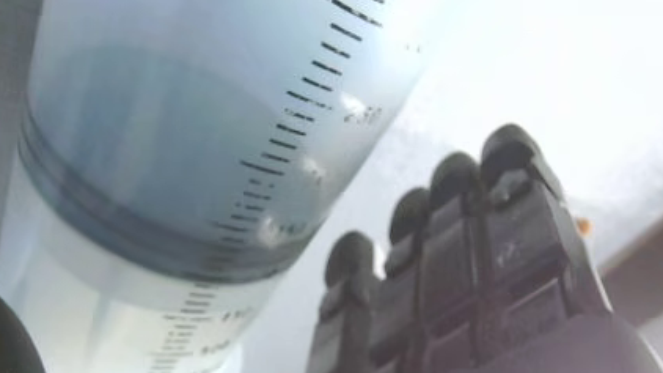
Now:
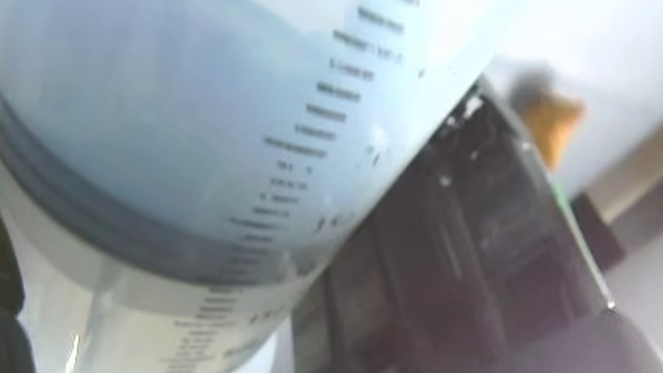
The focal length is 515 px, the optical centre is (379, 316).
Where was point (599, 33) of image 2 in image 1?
[604, 164]
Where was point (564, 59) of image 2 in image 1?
[574, 183]
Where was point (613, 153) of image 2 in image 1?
[600, 259]
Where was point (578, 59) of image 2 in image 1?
[585, 183]
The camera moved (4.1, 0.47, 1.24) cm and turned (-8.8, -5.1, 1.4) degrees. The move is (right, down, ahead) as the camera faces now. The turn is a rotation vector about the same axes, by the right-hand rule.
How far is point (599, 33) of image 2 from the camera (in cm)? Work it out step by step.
In image 1: (604, 164)
Lens distortion: small
Corrected for the turn = (604, 164) rotated by (8.8, 5.1, -1.4) degrees = (672, 57)
Parallax in x = 672 − 599 = 73 px
Pixels from centre = 672 − 379 = 293 px
Depth = (focal length × move right − pixels from centre × move ahead) / parallax = (515 × 4.1 − 293 × 1.24) / 73 = (2111.5 − 363.32) / 73 = 1748.18 / 73 = 23.9 cm
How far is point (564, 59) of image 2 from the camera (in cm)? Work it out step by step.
In image 1: (574, 183)
Lens distortion: small
Corrected for the turn = (574, 183) rotated by (8.8, 5.1, -1.4) degrees = (637, 81)
Parallax in x = 637 − 564 = 73 px
Pixels from centre = 637 − 379 = 258 px
Depth = (focal length × move right − pixels from centre × move ahead) / parallax = (515 × 4.1 − 258 × 1.24) / 73 = (2111.5 − 319.92) / 73 = 1791.58 / 73 = 24.5 cm
